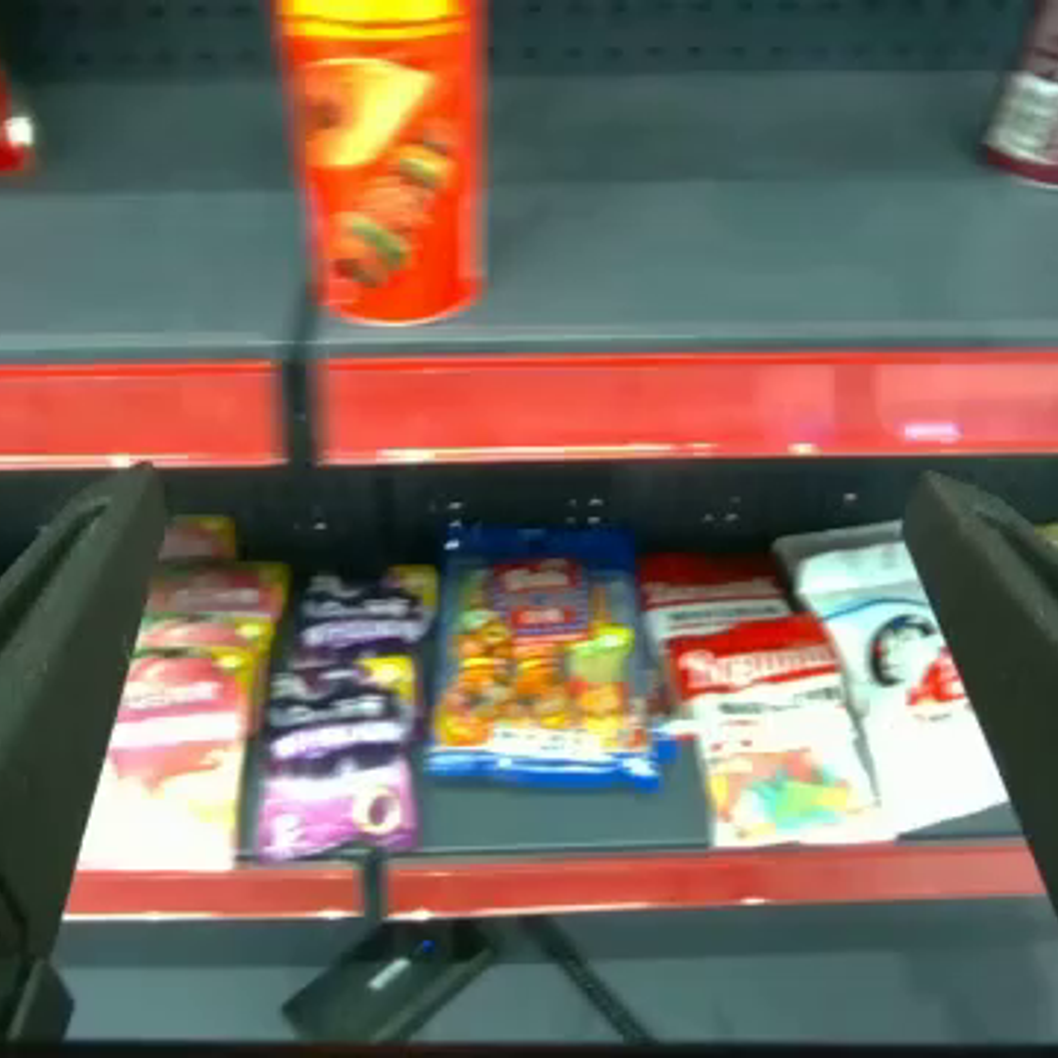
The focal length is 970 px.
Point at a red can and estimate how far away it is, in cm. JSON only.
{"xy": [383, 148], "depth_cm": 32.6}
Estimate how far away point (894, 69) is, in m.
0.57
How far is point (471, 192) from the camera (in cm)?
35.0
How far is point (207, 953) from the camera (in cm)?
97.5
